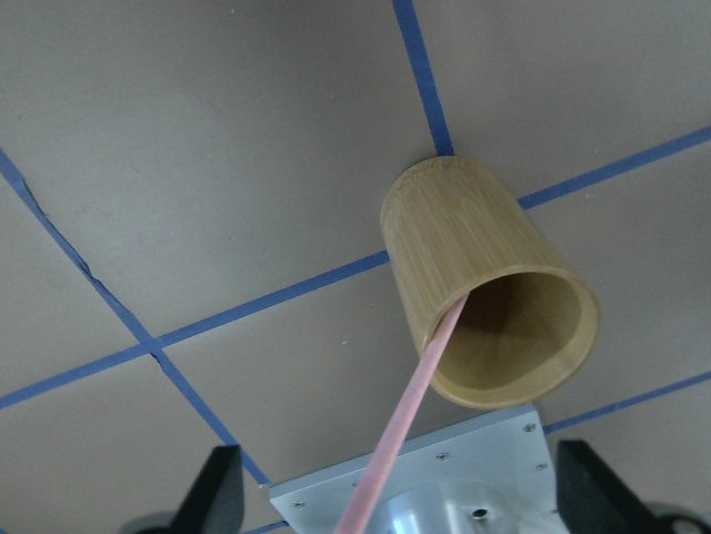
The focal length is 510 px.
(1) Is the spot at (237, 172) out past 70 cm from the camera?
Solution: No.
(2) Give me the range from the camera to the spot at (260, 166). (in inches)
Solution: Somewhere near 12.1 in.
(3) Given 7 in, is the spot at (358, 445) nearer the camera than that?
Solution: No.
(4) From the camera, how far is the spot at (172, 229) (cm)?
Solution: Close to 32.2 cm.
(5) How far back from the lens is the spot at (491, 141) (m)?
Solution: Looks like 0.313 m.
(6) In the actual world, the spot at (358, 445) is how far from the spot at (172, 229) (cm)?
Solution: About 25.4 cm.
